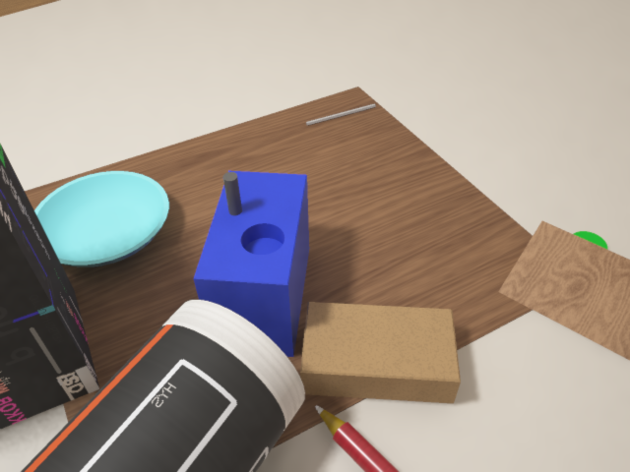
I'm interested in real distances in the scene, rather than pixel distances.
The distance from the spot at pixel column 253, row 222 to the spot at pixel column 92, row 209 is 15 centimetres.
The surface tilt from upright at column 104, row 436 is 84 deg.
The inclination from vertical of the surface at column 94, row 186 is 37 deg.
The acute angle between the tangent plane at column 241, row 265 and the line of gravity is 90 deg.
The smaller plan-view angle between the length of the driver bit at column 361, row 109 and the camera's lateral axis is 24 deg.
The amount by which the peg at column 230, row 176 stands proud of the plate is 2 centimetres.
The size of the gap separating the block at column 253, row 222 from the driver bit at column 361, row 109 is 13 centimetres.
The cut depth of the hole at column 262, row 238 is 1 centimetre.
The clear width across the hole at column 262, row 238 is 2 centimetres.
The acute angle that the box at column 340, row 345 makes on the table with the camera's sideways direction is 4 deg.
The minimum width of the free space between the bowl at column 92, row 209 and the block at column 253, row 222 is 4 centimetres.
